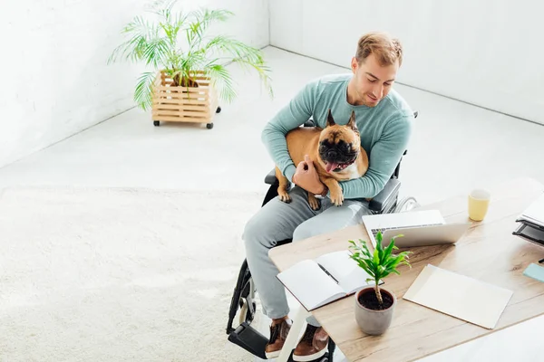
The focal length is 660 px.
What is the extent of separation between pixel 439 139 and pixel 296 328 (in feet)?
7.41

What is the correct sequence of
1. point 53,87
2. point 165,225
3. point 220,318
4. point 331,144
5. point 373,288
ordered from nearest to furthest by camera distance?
1. point 373,288
2. point 331,144
3. point 220,318
4. point 165,225
5. point 53,87

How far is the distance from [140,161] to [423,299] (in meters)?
2.37

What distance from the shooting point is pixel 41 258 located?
297cm

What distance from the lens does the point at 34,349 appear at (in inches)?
98.2

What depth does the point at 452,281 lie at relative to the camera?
5.91 feet

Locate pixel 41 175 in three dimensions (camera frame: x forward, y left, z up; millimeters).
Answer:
(3635, 1275, 33)

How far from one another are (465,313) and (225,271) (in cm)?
138

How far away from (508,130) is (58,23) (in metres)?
2.75

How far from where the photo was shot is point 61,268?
9.54ft

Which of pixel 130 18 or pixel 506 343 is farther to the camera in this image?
pixel 130 18

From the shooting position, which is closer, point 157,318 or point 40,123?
point 157,318

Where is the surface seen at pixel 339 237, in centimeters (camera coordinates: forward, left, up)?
(199, -20, -17)

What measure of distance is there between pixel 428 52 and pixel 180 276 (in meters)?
2.53

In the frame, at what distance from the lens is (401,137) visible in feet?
7.47

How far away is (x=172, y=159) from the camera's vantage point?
3783mm

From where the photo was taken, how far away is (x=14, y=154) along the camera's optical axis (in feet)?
12.4

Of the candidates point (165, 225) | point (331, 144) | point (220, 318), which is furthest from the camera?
point (165, 225)

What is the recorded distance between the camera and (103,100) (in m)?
4.22

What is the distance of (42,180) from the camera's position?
11.7 feet

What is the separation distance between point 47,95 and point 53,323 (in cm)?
169

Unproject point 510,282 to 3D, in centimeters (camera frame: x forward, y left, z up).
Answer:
(180, -65, -28)

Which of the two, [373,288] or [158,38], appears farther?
[158,38]
